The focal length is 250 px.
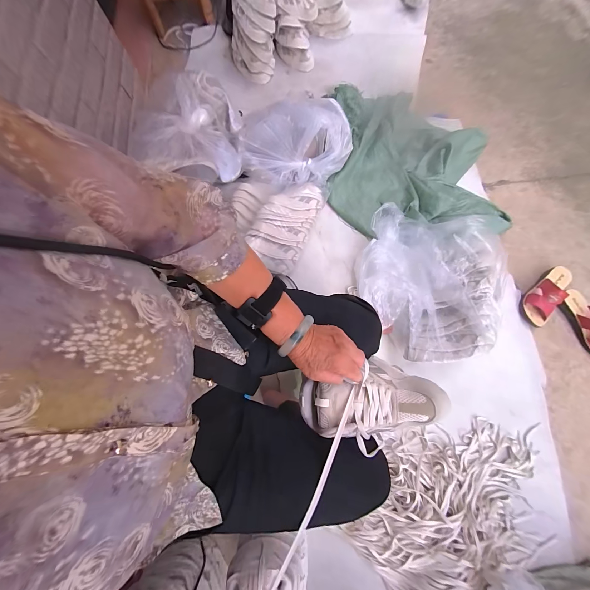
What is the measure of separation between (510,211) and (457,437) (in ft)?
2.699

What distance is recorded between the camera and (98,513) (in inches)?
6.34

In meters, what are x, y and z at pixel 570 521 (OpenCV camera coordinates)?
(0.744, 0.610, 0.680)

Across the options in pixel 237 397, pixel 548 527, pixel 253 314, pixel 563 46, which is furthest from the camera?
pixel 563 46

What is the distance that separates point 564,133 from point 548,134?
0.239 feet

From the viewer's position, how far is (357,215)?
2.966 feet

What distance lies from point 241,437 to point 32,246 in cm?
34.2

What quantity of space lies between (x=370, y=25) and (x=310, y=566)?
2.015 metres

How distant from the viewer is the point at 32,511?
0.134 metres

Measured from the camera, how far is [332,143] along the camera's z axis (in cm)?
72.8

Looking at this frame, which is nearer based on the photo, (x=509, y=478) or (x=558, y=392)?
(x=509, y=478)

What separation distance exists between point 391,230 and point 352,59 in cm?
97.1

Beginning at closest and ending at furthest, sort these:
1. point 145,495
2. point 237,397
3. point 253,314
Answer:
point 145,495
point 253,314
point 237,397

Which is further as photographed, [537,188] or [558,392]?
[537,188]

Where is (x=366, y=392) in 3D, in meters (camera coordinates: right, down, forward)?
(0.105, 0.142, 0.369)

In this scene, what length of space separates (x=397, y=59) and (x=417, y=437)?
150.8 centimetres

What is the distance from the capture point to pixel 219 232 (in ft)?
0.837

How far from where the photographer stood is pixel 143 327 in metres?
0.172

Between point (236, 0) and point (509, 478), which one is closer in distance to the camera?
point (509, 478)

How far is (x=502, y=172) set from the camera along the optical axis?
3.243 ft

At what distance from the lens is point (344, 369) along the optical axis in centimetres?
32.2

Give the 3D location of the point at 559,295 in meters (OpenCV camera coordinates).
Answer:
(0.816, 0.003, 0.776)

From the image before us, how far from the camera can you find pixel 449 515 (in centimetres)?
63.9
